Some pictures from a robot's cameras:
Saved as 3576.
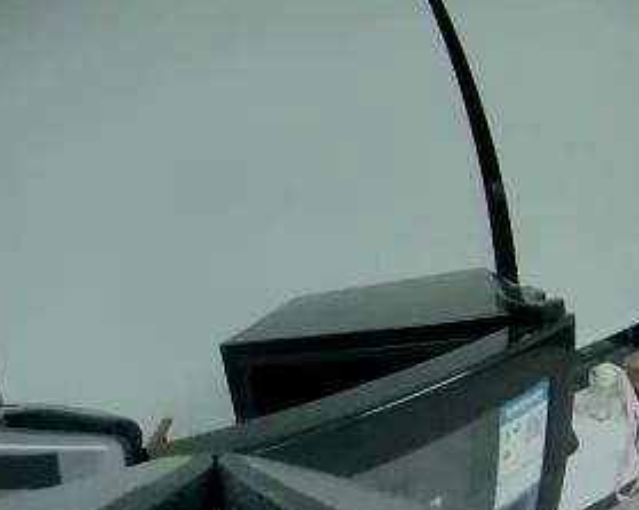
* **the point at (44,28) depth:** 84.8 centimeters
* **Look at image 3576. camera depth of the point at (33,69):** 84.4 centimeters
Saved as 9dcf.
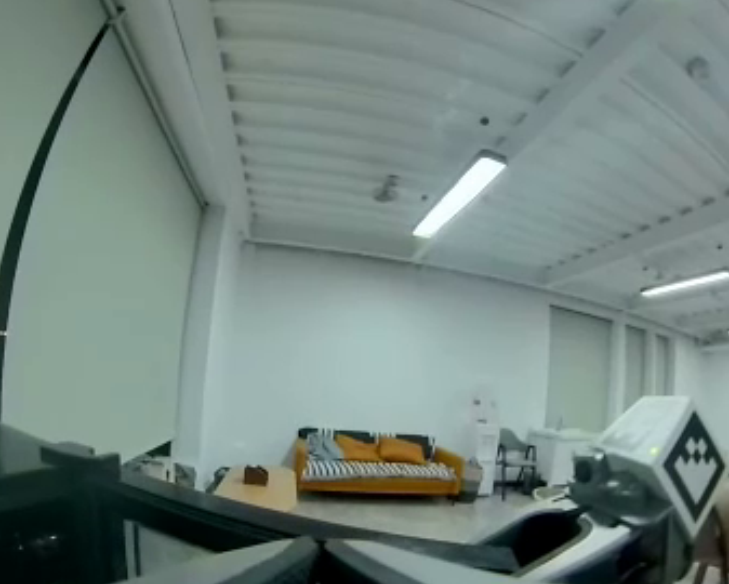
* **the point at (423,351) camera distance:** 406.0 centimeters
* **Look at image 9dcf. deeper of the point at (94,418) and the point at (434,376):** The point at (434,376)
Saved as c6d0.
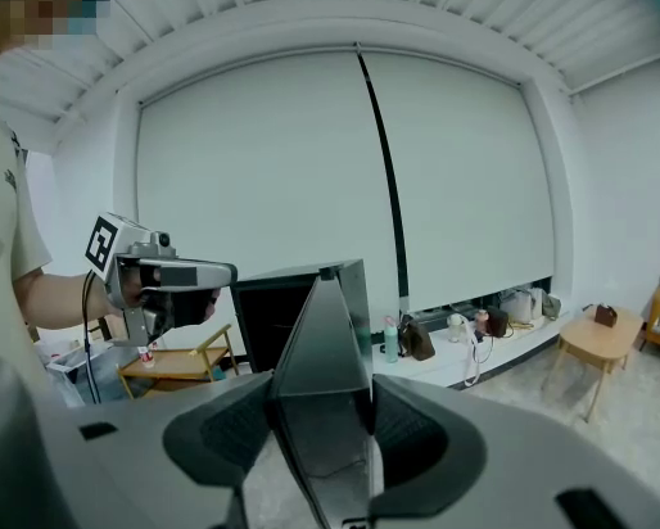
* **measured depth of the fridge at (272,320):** 65.9 centimeters
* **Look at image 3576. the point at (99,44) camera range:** 88.8 centimeters
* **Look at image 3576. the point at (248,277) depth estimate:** 97.9 centimeters
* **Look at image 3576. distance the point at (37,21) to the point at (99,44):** 31.0 centimeters
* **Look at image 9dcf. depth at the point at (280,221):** 383.6 centimeters
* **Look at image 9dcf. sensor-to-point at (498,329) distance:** 442.0 centimeters
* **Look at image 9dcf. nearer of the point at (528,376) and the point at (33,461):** The point at (33,461)
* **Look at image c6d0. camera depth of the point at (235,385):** 7.9 centimeters
